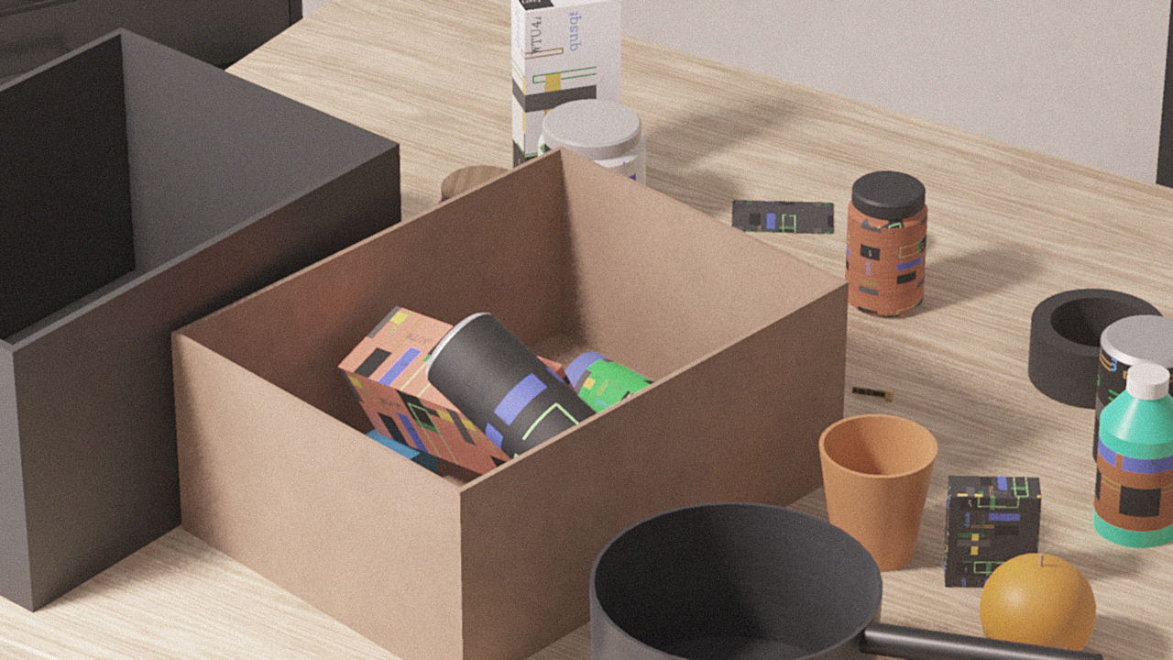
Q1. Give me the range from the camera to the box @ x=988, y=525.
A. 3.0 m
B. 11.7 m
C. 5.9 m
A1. A

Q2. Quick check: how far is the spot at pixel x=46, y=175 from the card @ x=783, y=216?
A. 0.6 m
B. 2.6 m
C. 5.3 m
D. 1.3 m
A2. A

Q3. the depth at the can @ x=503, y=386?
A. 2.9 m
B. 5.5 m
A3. A

